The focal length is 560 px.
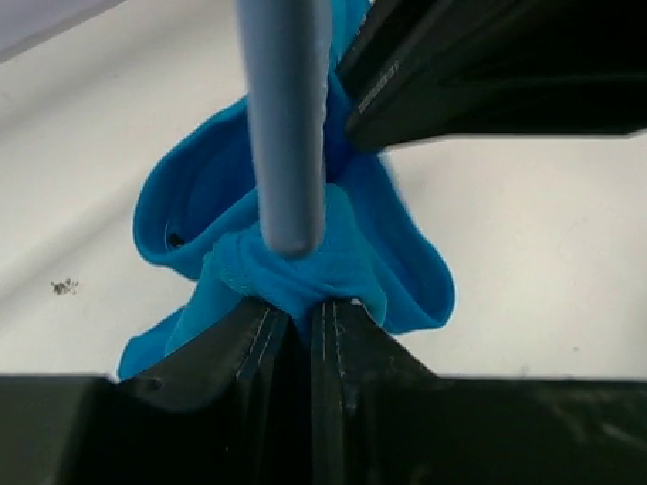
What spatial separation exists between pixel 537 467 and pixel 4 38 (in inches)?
27.50

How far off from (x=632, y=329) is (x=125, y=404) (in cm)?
52.4

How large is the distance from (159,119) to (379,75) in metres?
0.444

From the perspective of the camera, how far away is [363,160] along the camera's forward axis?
0.533ft

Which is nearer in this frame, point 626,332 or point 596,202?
point 626,332

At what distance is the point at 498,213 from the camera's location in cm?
52.8

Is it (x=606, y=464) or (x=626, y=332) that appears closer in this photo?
(x=606, y=464)

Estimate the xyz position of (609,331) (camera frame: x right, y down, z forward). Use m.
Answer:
(0.245, 0.076, 0.475)

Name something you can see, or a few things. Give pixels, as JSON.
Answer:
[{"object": "thin light-blue wire hanger", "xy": [280, 56]}]

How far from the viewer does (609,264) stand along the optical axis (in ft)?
1.675

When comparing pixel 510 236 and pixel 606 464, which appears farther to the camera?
pixel 510 236

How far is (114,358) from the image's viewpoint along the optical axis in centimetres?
42.0

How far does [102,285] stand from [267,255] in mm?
375

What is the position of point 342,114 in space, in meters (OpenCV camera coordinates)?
(0.005, -0.037, 0.158)

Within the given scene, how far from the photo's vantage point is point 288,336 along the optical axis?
10.8 cm

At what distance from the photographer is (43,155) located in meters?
0.509

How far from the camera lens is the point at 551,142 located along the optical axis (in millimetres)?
586

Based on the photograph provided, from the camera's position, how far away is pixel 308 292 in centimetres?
11.3
